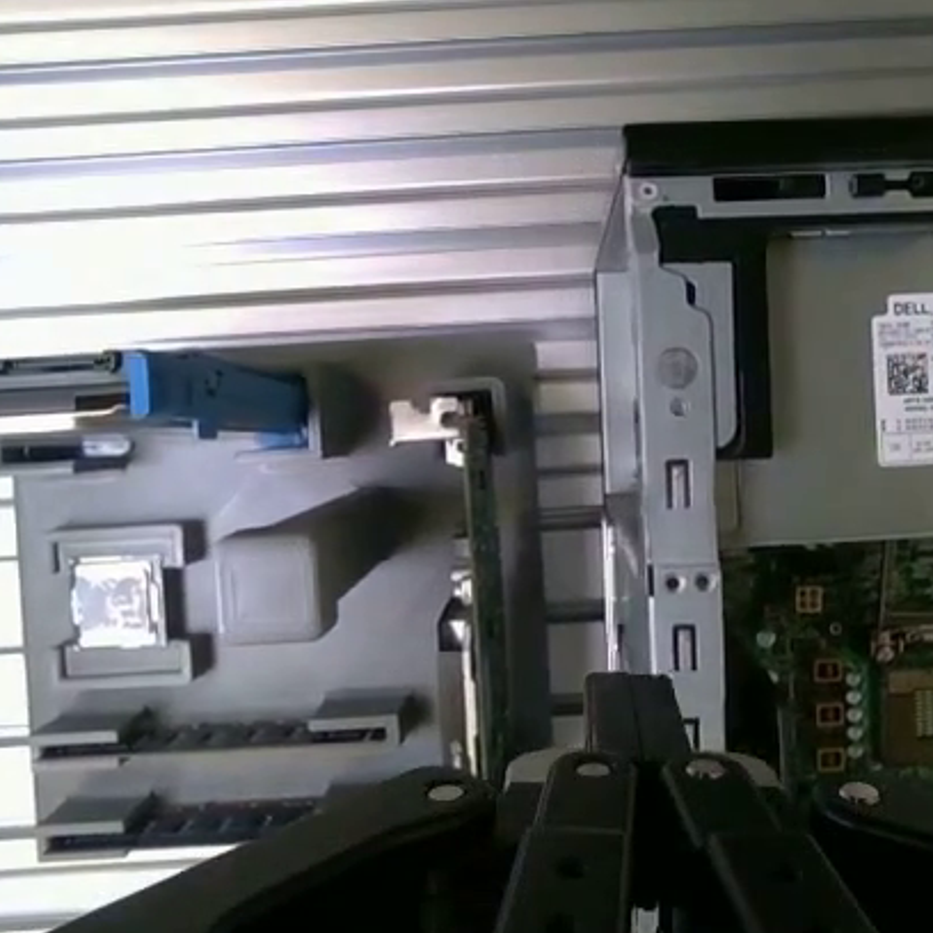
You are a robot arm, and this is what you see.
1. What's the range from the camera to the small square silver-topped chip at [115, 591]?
It's about 35.7 centimeters away.
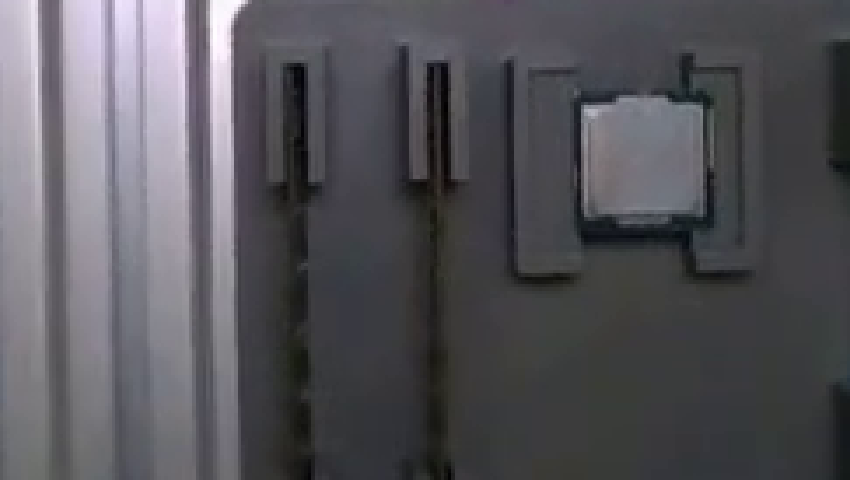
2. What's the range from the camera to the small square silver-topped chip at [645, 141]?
It's about 35.5 centimeters away.
